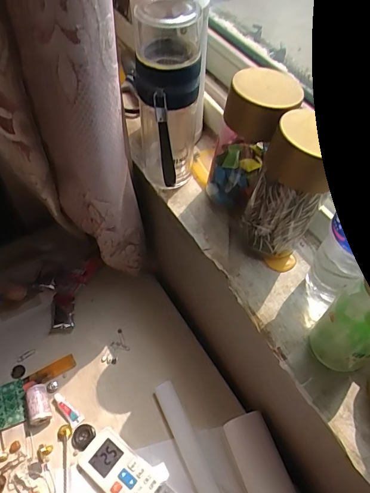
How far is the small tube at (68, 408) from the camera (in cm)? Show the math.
Edges: (54, 395), (80, 424)
Physical size ≈ 5.3 cm
Apparent size = √((80 - 54)² + (424 - 395)²) = 39 px
Focal length ≈ 380 px
Depth = focal length · physical size / apparent size = 380 · 5.3 / 39 = 51.6 cm
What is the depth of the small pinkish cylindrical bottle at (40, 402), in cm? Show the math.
Edges: (34, 384), (40, 425)
Physical size ≈ 5.5 cm
Apparent size = √((40 - 34)² + (425 - 384)²) = 41 px
Depth = focal length · physical size / apparent size = 380 · 5.5 / 41 = 51.0 cm
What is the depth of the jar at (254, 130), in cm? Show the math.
Edges: (279, 70), (208, 197)
Physical size ≈ 16.5 cm
Apparent size = √((279 - 208)² + (197 - 70)²) = 145 px
Depth = focal length · physical size / apparent size = 380 · 16.5 / 145 = 43.2 cm
